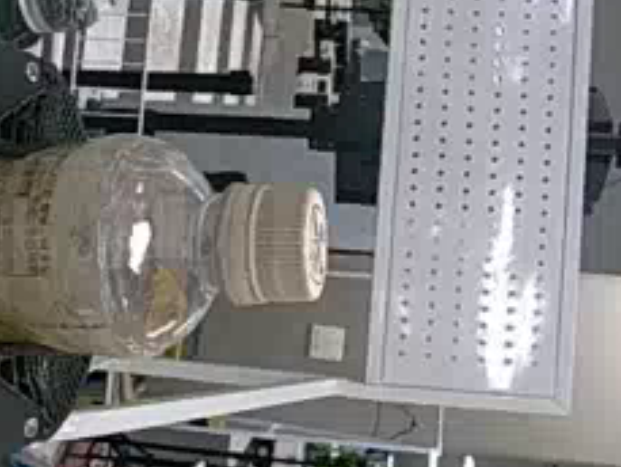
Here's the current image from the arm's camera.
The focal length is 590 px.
How long would a straight line from point (459, 215) to point (264, 161) be (cm)?
Looks like 188cm.
Which is closest to the camera between point (302, 329) and point (549, 248)?
Point (549, 248) is closer to the camera.
Distance of point (541, 378) relative to point (619, 457) (cm)?
Somewhere around 190cm.
Give me the range from the camera to point (541, 378). In cm, please.
Looks like 56cm.
Relative to the camera, is point (267, 338) nearer than point (459, 215)?
No.
